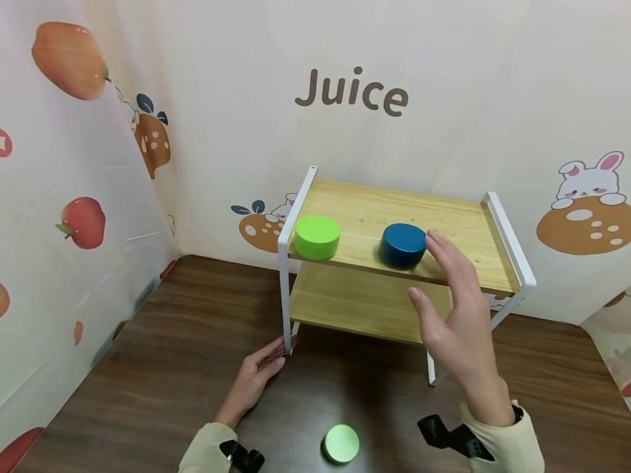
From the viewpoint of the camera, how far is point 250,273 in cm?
75.0

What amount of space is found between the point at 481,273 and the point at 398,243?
12.1 cm

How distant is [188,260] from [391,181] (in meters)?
0.544

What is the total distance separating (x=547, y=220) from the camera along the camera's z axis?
53.3cm

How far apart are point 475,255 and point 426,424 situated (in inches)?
9.01

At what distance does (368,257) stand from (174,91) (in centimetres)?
39.9

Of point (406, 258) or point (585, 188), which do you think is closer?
point (406, 258)

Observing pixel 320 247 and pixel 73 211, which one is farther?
pixel 73 211

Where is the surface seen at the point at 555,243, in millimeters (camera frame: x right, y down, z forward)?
(429, 13, 548)

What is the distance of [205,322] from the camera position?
64.1 cm

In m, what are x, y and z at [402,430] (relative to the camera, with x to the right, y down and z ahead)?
(0.146, 0.362, 0.512)

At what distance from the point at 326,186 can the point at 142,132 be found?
0.355 m

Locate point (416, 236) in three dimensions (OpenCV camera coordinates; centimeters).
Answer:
(11.9, 0.0, 36.0)

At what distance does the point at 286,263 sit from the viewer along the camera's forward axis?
0.385 m

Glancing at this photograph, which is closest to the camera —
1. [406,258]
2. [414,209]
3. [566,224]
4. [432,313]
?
[432,313]

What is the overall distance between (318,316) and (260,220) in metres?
0.247

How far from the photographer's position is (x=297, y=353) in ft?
1.975

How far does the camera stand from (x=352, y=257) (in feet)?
1.248

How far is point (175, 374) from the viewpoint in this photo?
564 mm

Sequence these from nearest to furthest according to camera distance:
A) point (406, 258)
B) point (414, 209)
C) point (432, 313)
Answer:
point (432, 313)
point (406, 258)
point (414, 209)

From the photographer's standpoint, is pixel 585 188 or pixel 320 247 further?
pixel 585 188

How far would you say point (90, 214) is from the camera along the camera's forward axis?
20.01 inches

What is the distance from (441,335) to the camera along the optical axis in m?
0.296
